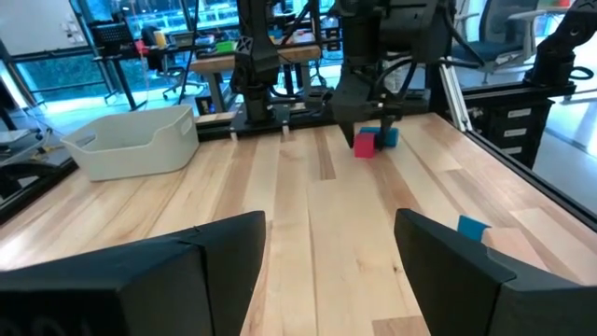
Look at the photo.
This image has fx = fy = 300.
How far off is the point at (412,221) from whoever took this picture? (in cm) 9.1 centimetres
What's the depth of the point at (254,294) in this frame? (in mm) 276 millimetres
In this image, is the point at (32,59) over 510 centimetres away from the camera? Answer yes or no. No
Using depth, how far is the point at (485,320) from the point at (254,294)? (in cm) 24.4 centimetres
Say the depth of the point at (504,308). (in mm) 56 millimetres
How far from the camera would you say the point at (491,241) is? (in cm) 25.9 centimetres
